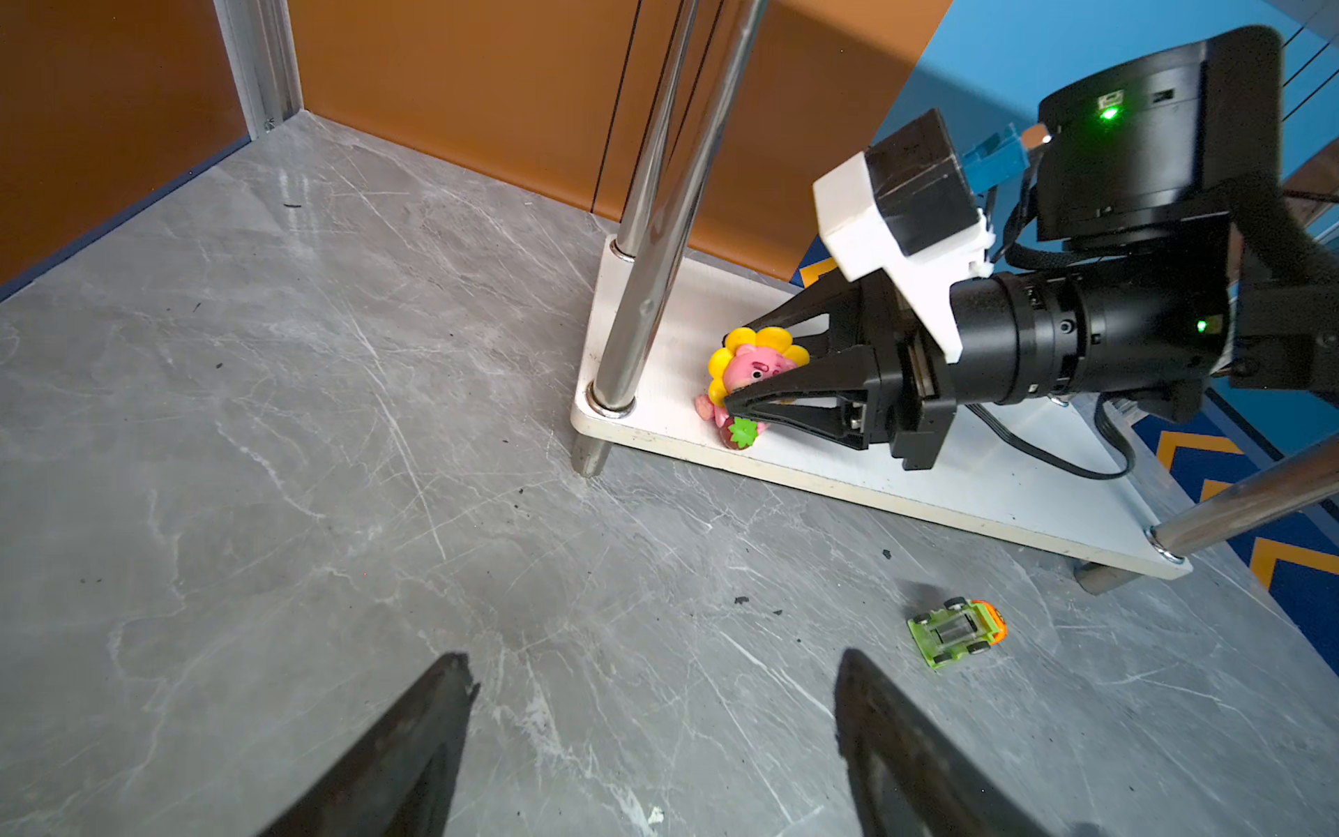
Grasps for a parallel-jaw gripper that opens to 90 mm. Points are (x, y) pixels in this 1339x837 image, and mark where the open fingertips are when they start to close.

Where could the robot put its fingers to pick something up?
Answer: [[927, 594], [973, 678]]

